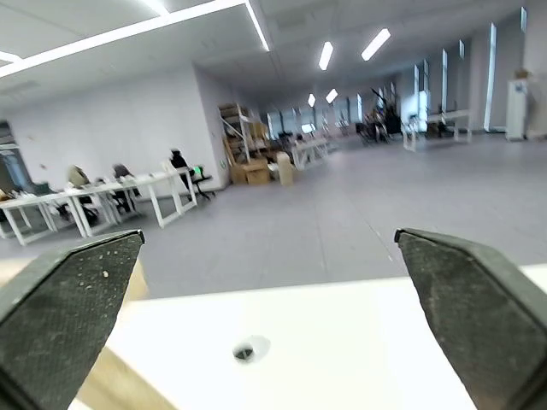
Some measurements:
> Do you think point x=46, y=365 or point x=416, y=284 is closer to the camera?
point x=46, y=365
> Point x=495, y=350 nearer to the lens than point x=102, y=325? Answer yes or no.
yes
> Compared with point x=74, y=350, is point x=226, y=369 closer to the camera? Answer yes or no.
no
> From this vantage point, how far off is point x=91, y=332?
0.074 m
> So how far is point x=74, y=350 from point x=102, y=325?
0.012 m
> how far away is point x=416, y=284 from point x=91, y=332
0.101 m
